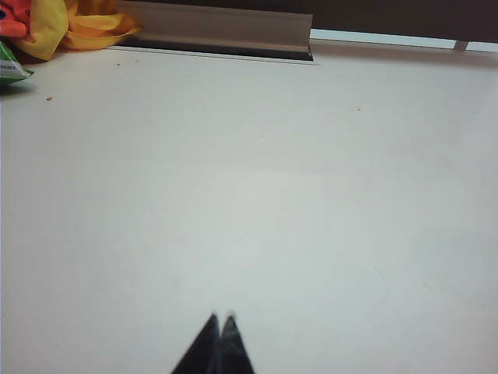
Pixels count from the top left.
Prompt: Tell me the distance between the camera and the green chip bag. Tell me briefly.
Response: It's about 438 mm away.

